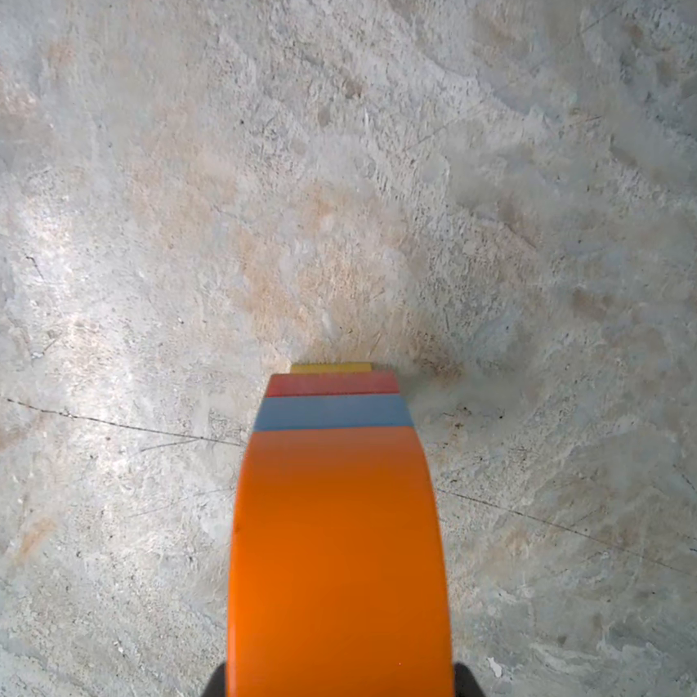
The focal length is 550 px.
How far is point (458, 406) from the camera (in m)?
0.226
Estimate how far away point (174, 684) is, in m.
0.255
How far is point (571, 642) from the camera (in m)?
0.255
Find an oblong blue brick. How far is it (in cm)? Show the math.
Position in the image: (380, 413)
Endpoints: (258, 414), (407, 409)
Span in the image = √((407 - 258)² + (414 - 409)²) = 149 px
Actual span ≈ 3.1 cm
Distance = focal length · actual span / span in the image = 550 · 3.1 / 149 = 11.4 cm
